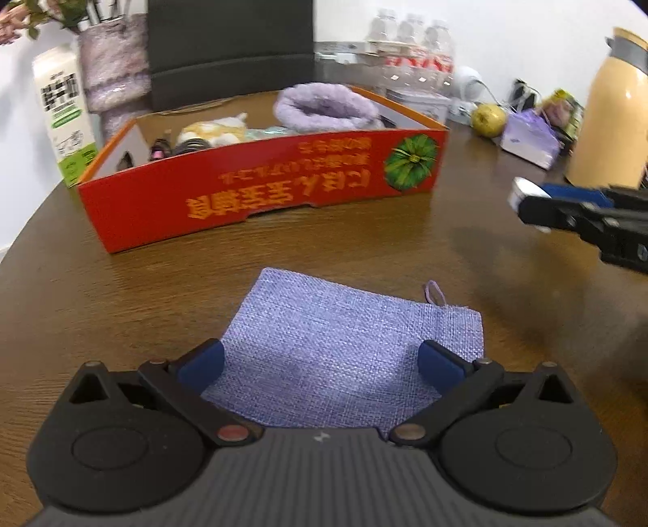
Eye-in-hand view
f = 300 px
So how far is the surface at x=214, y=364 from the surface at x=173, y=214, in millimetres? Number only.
147
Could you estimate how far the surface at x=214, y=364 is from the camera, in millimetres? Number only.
124
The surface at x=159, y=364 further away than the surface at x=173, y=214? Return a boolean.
False
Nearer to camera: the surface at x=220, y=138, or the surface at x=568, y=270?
surface at x=568, y=270
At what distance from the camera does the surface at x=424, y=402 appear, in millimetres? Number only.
136
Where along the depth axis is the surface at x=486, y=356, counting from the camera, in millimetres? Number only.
157
